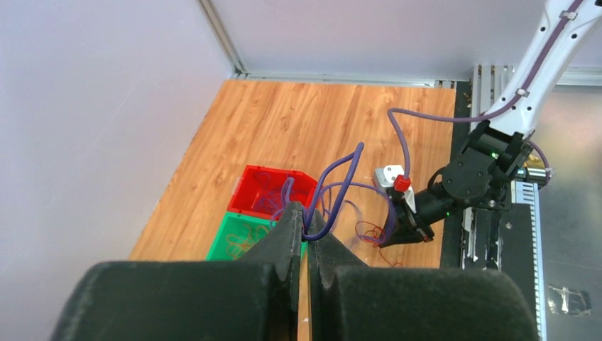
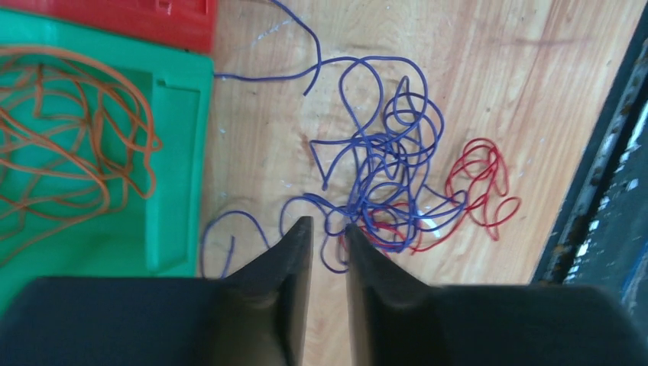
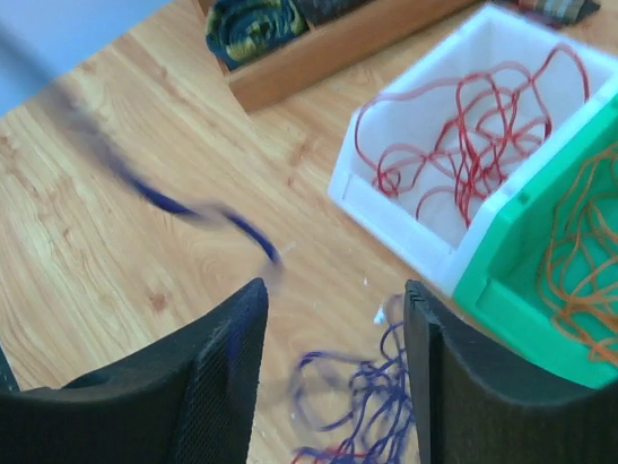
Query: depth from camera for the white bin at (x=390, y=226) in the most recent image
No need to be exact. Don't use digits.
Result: Thirty-two centimetres
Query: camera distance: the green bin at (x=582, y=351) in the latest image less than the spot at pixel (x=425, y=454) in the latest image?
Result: No
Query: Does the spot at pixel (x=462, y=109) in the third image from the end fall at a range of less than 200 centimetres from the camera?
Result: Yes
